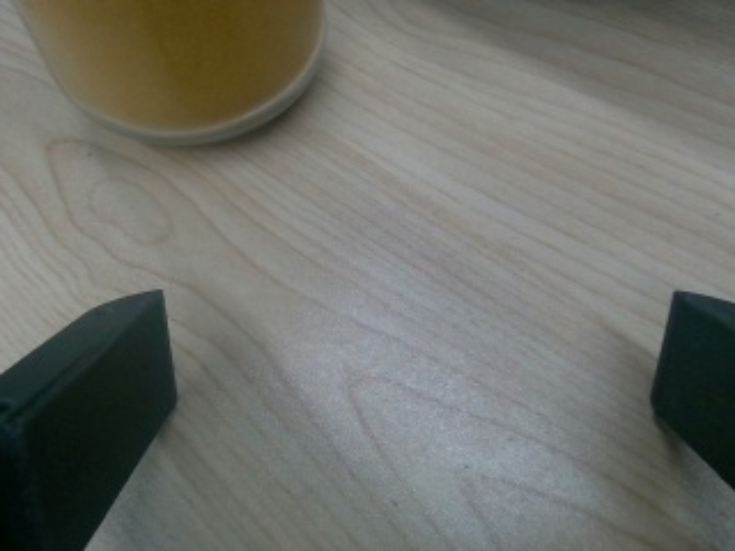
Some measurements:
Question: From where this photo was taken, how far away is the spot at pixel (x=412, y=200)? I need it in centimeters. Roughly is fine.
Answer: 15 cm

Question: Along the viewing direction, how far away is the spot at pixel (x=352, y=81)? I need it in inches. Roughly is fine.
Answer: 7 in

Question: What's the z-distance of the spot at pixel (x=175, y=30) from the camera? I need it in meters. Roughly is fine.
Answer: 0.13 m

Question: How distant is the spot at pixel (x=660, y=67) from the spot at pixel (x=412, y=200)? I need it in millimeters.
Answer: 108 mm

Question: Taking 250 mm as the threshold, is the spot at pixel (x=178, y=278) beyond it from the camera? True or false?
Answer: False

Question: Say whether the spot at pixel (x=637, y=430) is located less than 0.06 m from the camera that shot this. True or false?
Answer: False

